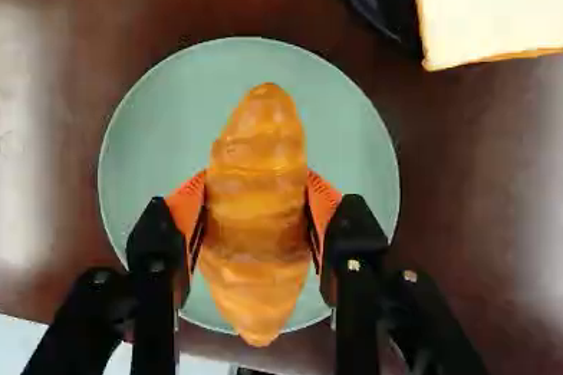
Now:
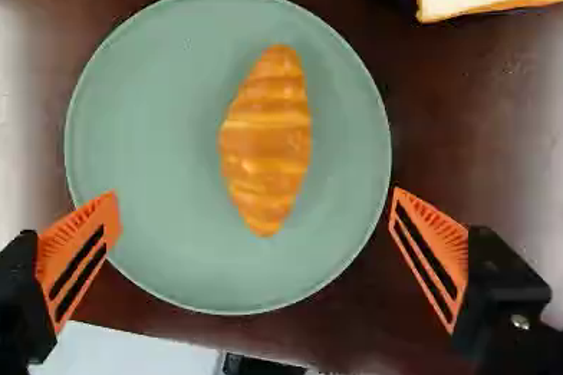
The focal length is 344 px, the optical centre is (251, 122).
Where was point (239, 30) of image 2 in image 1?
[258, 73]
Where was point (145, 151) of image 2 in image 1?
[171, 182]
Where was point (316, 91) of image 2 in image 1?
[327, 134]
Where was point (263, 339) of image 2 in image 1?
[280, 356]
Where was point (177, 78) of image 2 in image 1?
[201, 116]
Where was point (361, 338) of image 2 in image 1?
hidden
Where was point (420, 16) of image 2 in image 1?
[425, 64]
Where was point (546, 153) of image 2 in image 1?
[545, 186]
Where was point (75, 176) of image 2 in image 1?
[107, 205]
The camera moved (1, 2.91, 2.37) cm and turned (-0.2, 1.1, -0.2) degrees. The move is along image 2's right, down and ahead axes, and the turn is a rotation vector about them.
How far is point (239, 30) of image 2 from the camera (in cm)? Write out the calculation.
Match in image 1: (258, 73)
Lens distortion: small
With the camera's turn undone = (258, 73) rotated by (0.2, -1.1, 0.2) degrees = (252, 72)
Disparity in y = 72 − 30 = 42 px
Pixels from centre = 72 − 122 = -50 px
Depth = (focal length × move down − pixels from centre × move ahead) ÷ disparity = (344 × 2.91 − (-50) × 2.37) ÷ 42 = (1001.04 − (-118.5)) ÷ 42 = 1119.54 ÷ 42 = 26.7 cm
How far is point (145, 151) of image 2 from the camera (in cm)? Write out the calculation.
Match in image 1: (171, 182)
Lens distortion: small
With the camera's turn undone = (171, 182) rotated by (0.2, -1.1, 0.2) degrees = (164, 181)
Disparity in y = 181 − 151 = 30 px
Pixels from centre = 181 − 122 = 59 px
Depth = (focal length × move down − pixels from centre × move ahead) ÷ disparity = (344 × 2.91 − 59 × 2.37) ÷ 30 = (1001.04 − 139.83) ÷ 30 = 861.21 ÷ 30 = 28.7 cm
